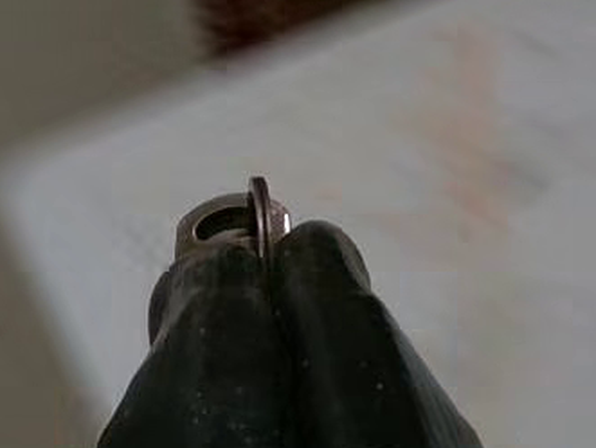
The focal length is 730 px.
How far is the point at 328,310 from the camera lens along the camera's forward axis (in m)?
0.072

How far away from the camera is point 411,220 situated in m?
0.193

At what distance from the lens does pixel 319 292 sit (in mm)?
75

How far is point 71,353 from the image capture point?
171 mm

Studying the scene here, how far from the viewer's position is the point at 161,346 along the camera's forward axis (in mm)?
68

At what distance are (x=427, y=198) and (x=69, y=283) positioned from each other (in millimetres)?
99

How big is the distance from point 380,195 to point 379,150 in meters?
0.023

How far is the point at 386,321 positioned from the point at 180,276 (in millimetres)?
23

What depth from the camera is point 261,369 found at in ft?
0.210

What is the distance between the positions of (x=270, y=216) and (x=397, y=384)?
53 millimetres

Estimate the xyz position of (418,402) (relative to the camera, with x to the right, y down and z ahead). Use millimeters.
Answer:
(10, 16, 65)

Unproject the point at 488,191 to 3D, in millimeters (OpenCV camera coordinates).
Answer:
(50, -9, 199)

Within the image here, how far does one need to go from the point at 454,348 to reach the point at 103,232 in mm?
104

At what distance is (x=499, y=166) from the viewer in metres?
0.208

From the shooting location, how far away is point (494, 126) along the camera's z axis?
223 millimetres

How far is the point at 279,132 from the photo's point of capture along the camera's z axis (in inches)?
9.31

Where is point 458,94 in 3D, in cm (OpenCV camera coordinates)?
(5.1, -4.2, 24.1)
